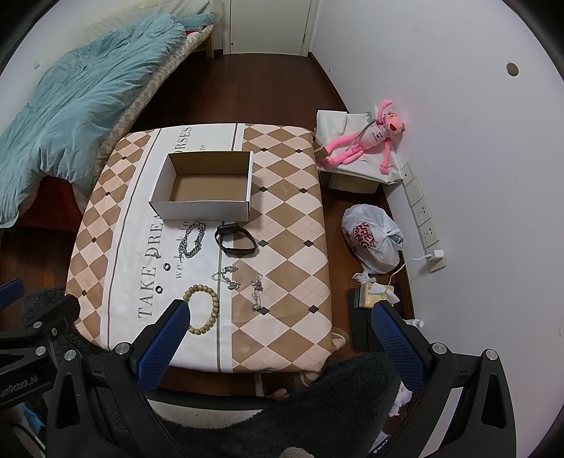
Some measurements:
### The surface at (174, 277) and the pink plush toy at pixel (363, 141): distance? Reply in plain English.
Roughly 88.6 cm.

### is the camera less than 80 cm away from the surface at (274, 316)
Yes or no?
Yes

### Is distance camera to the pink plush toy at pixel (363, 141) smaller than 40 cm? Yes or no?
No

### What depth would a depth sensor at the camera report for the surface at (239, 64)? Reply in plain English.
Maybe 155.4 cm.

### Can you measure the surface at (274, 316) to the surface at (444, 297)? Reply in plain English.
Roughly 61.7 cm.

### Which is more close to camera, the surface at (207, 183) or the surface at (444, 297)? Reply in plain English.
Going with the surface at (207, 183).

